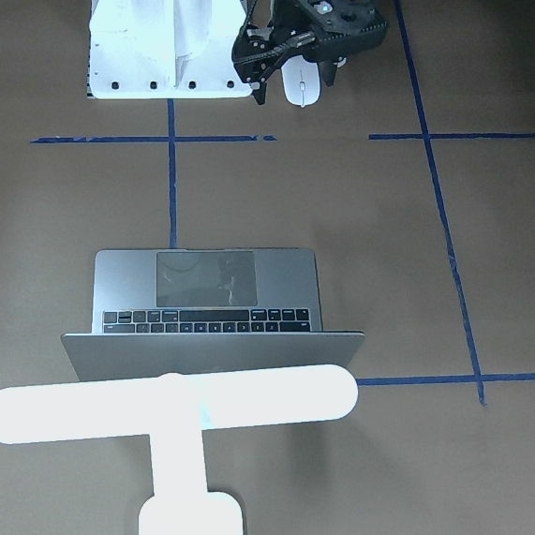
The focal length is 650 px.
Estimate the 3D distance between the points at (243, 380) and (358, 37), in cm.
35.8
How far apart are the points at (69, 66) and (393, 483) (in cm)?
80.3
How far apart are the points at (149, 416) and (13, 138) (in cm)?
68.0
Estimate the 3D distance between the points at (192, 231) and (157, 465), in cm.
53.1
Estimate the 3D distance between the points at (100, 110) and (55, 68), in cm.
11.6
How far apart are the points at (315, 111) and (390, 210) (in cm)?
20.8
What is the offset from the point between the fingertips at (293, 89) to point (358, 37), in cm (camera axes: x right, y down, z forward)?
4.2, 0.7, -16.7
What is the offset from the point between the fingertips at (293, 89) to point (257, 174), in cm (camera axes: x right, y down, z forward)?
-3.3, 6.2, 19.5
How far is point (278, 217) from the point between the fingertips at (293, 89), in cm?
21.3
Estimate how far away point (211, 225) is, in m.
0.935
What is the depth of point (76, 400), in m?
0.472
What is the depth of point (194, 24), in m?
0.994
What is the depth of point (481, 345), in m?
0.879
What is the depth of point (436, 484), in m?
0.801
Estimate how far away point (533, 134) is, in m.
1.030
